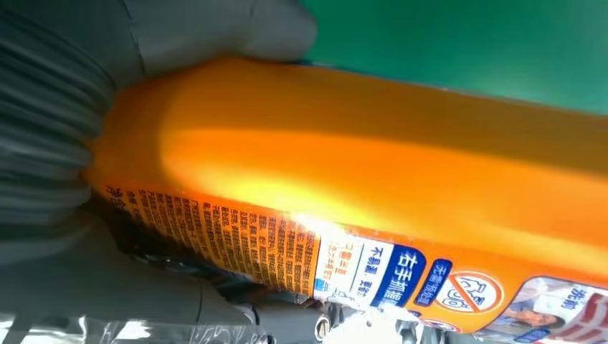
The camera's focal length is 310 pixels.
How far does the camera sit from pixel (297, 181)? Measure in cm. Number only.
7.6

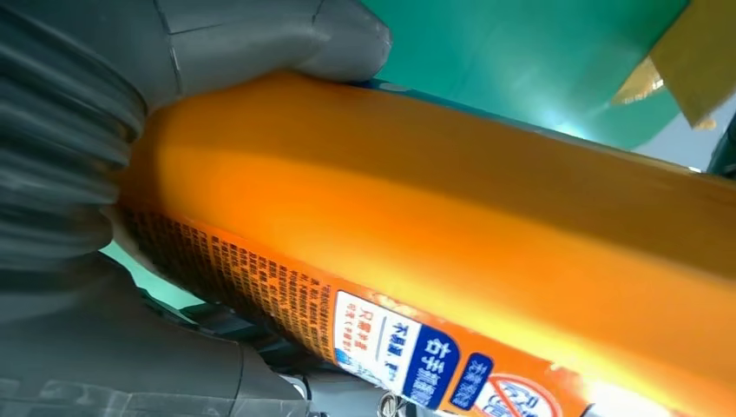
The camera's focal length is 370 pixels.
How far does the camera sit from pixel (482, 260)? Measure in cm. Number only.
6.6

